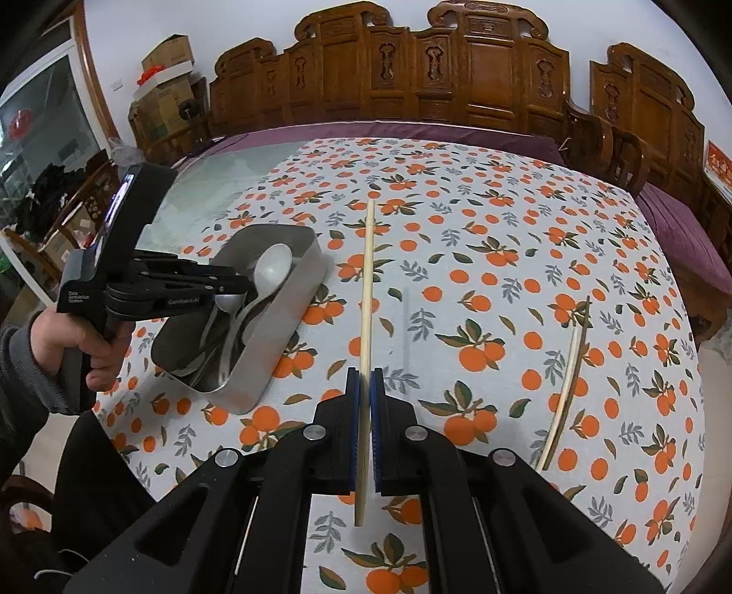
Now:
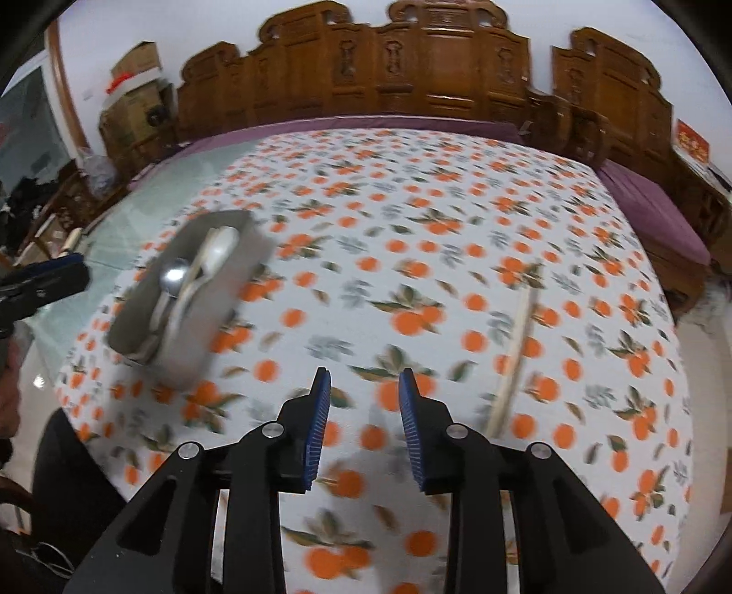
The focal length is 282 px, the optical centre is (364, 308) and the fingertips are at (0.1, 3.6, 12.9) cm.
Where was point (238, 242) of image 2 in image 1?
[299, 261]
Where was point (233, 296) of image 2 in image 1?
[294, 318]
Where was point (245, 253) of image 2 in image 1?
[305, 272]
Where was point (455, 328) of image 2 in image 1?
[516, 366]
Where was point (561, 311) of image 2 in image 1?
[605, 351]
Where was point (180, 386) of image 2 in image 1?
[238, 410]
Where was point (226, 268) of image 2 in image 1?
[287, 288]
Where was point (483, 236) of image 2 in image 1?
[538, 270]
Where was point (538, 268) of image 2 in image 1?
[588, 306]
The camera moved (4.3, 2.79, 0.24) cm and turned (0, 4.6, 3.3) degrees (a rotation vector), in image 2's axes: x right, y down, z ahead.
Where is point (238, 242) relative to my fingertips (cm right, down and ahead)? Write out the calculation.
In image 1: (299, 261)
Lens distortion: too large to triangulate
Estimated depth ≈ 26.3 cm
Right of the camera ≈ -12.9 cm
Down from the camera ≈ -6.7 cm
Offset = (right, down, depth) - fingertips = (-12.9, -6.7, 26.3) - (0.1, 3.6, 12.9) = (-13.0, -10.3, 13.4) cm
Between the fingers? no
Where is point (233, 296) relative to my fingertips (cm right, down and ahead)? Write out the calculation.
In image 1: (294, 318)
Lens distortion: too large to triangulate
Estimated depth ≈ 26.9 cm
Right of the camera ≈ -13.5 cm
Down from the camera ≈ -1.2 cm
Offset = (right, down, depth) - fingertips = (-13.5, -1.2, 26.9) - (0.1, 3.6, 12.9) = (-13.6, -4.8, 14.0) cm
Between the fingers? no
